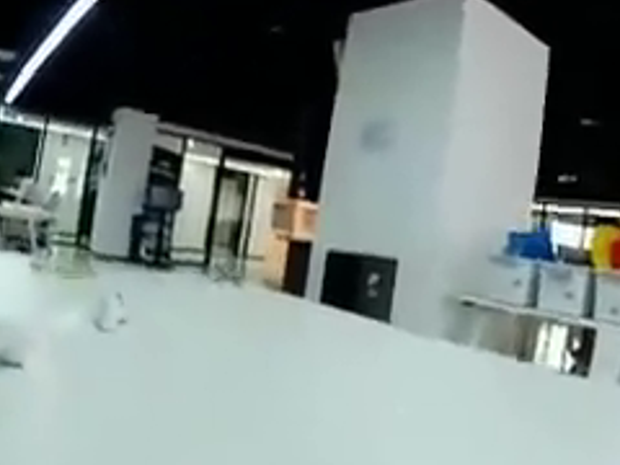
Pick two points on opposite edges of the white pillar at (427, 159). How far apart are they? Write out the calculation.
Actual span: about 137.5 cm
Edge pixels: (330, 144), (534, 176)
Span in pixels = sqrt((534 - 330)^2 + (176 - 144)^2) = 206 px
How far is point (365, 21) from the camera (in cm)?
359.6
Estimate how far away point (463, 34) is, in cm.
303.0
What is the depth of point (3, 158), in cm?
552.6
